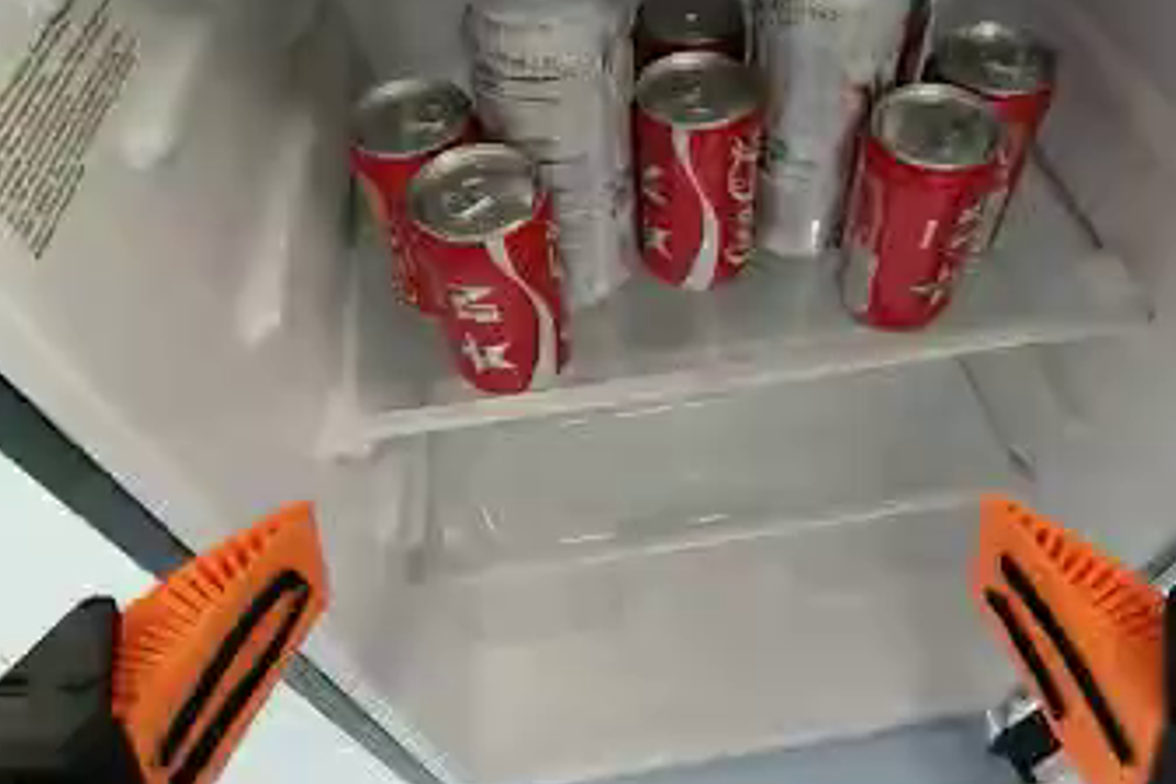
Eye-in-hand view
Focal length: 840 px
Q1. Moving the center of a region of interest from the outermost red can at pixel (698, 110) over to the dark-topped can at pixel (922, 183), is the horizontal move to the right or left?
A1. Right.

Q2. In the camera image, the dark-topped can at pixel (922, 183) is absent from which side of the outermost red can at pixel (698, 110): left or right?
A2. Left.

